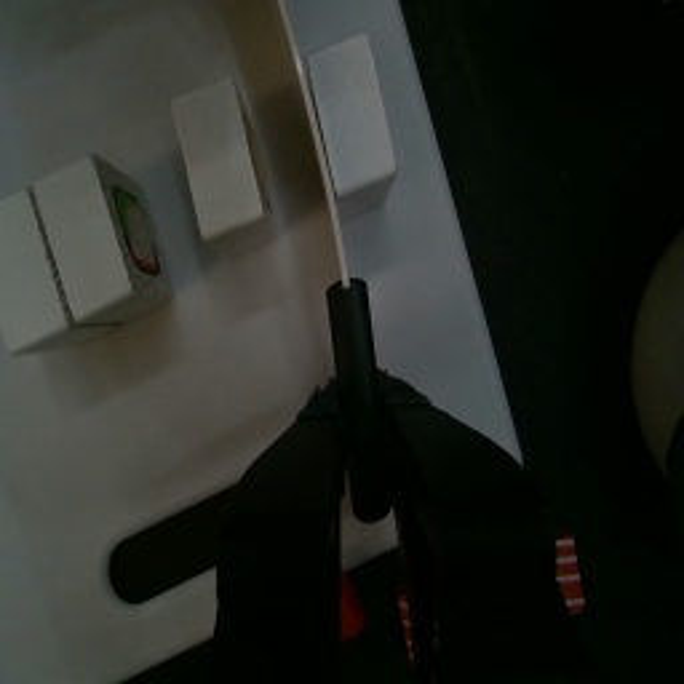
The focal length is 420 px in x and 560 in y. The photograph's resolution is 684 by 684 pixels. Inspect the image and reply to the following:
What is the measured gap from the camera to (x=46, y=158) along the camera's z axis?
16.0cm

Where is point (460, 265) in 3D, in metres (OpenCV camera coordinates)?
(0.046, -0.022, 0.166)

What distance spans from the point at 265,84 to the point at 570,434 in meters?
0.160

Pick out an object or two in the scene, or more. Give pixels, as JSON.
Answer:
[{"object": "knife", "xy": [346, 335]}]

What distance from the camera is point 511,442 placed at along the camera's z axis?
166 mm

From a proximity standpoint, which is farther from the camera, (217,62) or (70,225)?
(217,62)

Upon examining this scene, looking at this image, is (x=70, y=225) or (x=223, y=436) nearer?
(x=70, y=225)

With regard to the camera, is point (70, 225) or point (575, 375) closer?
point (70, 225)

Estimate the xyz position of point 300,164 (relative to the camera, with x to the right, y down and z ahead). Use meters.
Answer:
(-0.017, -0.051, 0.163)

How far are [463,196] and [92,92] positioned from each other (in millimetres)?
148

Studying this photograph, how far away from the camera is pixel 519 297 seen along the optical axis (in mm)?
168

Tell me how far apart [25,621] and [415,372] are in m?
0.168

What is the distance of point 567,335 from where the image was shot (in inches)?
6.66

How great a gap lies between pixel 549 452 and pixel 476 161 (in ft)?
0.304

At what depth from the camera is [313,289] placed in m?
0.164

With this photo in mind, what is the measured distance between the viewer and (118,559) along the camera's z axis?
162 millimetres

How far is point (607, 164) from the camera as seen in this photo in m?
0.170

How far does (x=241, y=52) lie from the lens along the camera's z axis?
0.162 m
